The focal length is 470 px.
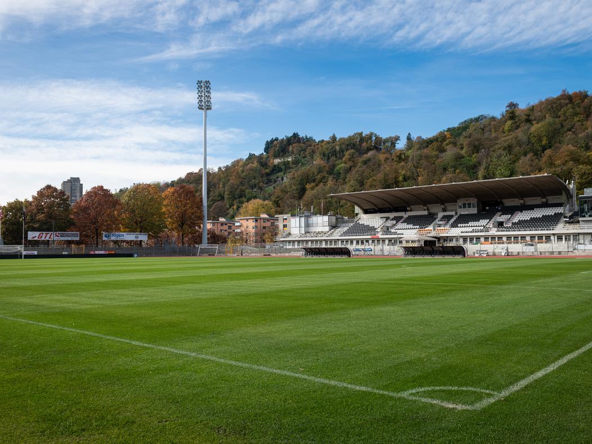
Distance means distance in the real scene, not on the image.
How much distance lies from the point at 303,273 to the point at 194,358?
53.8ft

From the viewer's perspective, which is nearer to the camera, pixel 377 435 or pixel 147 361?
pixel 377 435

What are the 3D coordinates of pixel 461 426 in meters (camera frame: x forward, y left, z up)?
(3.91, -1.38, -1.71)

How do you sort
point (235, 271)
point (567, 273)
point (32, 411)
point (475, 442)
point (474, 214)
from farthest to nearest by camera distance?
1. point (474, 214)
2. point (235, 271)
3. point (567, 273)
4. point (32, 411)
5. point (475, 442)

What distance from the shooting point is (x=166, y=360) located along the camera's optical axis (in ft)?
20.2

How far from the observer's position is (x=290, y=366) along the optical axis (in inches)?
228

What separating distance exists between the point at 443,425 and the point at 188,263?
1316 inches

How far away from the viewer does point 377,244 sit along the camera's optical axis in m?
73.6

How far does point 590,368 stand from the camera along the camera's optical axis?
5.57 m

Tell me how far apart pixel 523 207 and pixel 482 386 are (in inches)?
2755

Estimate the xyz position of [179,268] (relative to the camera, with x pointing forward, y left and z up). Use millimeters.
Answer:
(27024, 6606, -2667)

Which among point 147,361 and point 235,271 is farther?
point 235,271

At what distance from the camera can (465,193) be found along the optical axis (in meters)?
70.2

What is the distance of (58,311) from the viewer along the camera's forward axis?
10.6m

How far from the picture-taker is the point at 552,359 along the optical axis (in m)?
5.98

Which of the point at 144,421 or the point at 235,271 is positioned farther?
the point at 235,271

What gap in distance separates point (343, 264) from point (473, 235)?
128ft

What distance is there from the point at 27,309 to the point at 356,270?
53.3 ft

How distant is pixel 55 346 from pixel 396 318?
5941mm

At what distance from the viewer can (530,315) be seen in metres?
9.28

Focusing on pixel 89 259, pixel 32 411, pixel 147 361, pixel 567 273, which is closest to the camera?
pixel 32 411

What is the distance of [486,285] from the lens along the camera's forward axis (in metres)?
15.4

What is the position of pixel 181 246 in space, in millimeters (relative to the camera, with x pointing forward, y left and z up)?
(73336, 17581, -3862)
